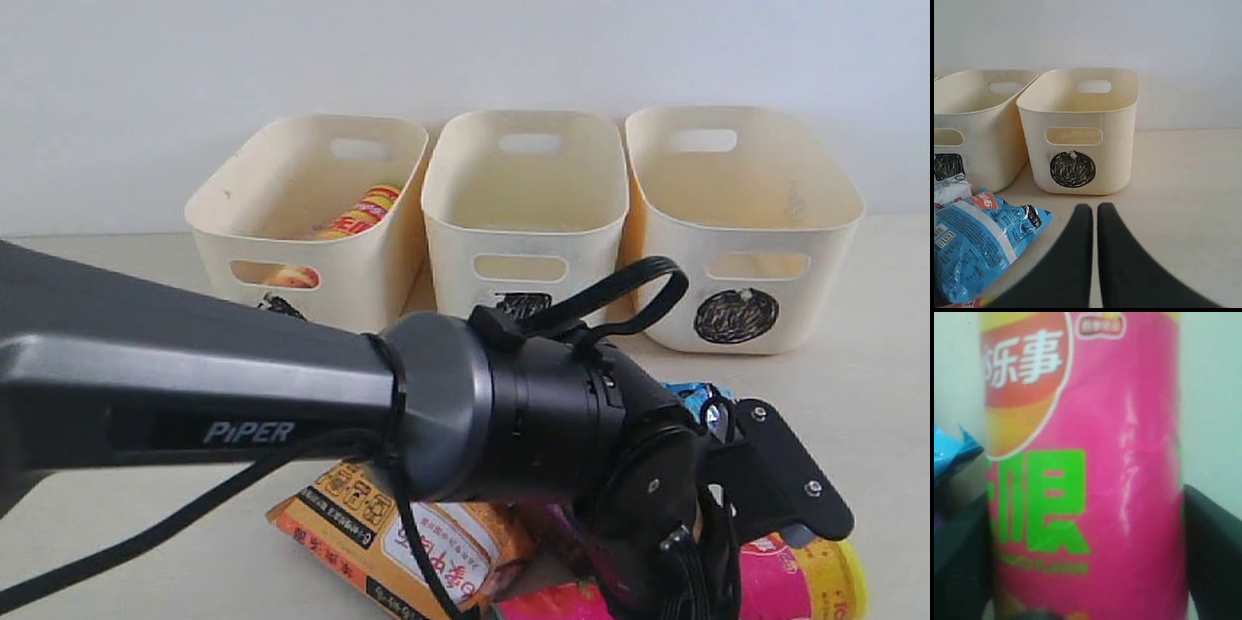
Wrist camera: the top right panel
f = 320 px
Relative to the gripper, the square bin @ (956, 128) is on the left.
To line the gripper up with the small blue-and-white carton @ (951, 191), it needs to move 7.3 inches to the left.
The blue bag @ (976, 244) sits 10.1 inches from the gripper's fingertips.
To be in line with the circle bin @ (1078, 128), the fingertips should slide 0.8 inches to the left.
The scene depth at the circle bin @ (1078, 128) is 16.8 inches.
Seen from the camera, the square bin @ (956, 128) lies at a depth of 17.0 inches.
Along where the gripper points, the separation between its tips and the small blue-and-white carton @ (951, 191) is 10.5 inches.
